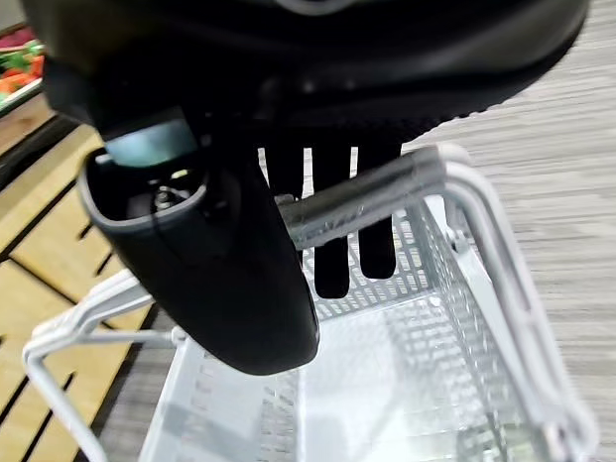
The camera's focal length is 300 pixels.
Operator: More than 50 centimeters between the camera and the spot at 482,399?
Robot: no
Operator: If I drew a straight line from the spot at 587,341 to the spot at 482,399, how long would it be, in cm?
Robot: It's about 58.2 centimeters.
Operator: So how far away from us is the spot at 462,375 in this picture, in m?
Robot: Somewhere near 0.273 meters.
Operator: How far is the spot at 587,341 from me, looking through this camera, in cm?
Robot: About 62.2 centimeters.
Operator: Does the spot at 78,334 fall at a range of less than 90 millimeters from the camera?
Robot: no
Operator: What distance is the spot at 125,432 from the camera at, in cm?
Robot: It's roughly 76.3 centimeters from the lens.
